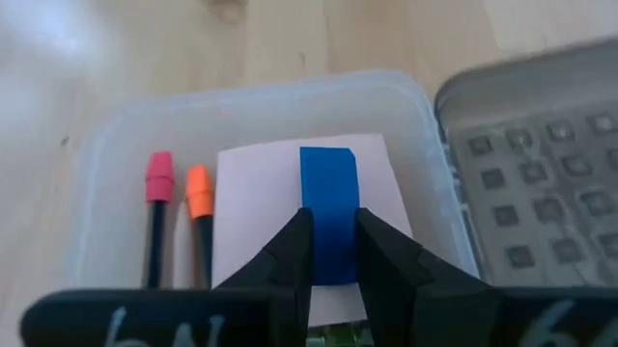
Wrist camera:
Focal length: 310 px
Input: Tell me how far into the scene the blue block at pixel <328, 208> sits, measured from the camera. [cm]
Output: approximately 9.8 centimeters
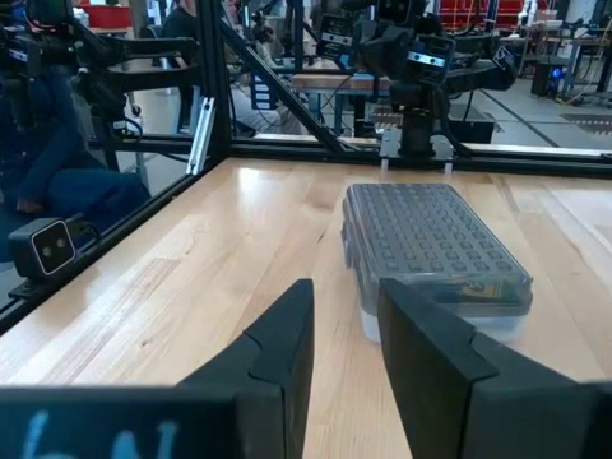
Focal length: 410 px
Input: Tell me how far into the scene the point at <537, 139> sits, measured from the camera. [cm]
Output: approximately 354.3 centimeters
